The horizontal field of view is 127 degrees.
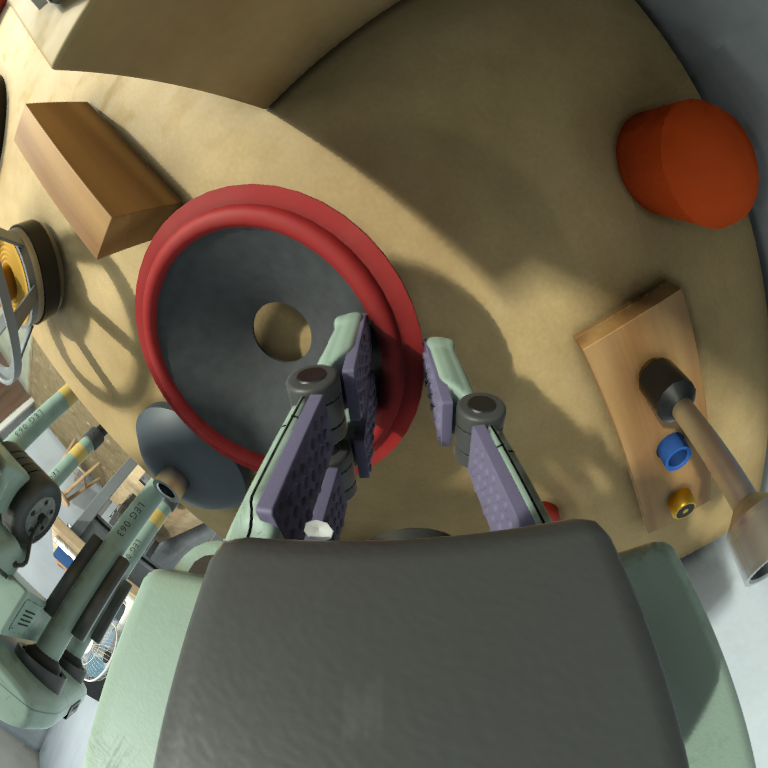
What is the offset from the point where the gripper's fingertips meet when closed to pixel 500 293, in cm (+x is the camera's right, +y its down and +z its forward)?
(5.7, -4.7, 4.2)

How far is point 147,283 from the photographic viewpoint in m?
0.14

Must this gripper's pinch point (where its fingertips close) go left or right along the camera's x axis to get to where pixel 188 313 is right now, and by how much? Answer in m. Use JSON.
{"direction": "left", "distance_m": 0.112}

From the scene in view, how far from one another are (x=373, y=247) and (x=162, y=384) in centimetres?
14.7

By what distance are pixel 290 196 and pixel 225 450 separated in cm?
14.9

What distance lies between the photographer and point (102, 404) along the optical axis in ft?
0.97

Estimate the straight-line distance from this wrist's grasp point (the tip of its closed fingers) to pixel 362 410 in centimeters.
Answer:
3.1

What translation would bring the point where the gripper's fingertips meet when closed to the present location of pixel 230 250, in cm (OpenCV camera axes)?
(-7.6, -5.9, 0.6)

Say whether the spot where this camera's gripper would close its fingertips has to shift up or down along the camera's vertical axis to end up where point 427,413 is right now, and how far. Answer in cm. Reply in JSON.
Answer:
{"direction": "down", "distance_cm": 2.1}

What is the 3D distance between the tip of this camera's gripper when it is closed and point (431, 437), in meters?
0.11

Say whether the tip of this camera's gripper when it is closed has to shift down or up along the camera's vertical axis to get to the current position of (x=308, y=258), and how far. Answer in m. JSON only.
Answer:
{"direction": "up", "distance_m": 0.049}

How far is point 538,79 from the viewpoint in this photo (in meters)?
0.11

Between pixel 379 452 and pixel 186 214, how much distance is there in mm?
149

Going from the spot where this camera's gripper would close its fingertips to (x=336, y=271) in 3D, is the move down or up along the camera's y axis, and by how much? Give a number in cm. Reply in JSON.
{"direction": "up", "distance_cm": 4.2}

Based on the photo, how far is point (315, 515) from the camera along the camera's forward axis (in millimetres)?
85

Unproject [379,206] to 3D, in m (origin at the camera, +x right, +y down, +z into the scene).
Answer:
(-0.002, -0.091, 0.162)

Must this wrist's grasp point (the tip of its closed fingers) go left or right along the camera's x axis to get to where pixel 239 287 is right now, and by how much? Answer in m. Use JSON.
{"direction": "left", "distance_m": 0.080}

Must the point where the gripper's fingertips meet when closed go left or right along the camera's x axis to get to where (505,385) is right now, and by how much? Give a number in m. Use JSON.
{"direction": "right", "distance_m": 0.069}

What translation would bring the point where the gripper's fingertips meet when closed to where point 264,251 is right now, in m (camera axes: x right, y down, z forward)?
(-0.058, -0.056, 0.005)

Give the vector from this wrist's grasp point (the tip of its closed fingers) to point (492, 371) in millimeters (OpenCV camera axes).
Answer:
(59, -6, 68)
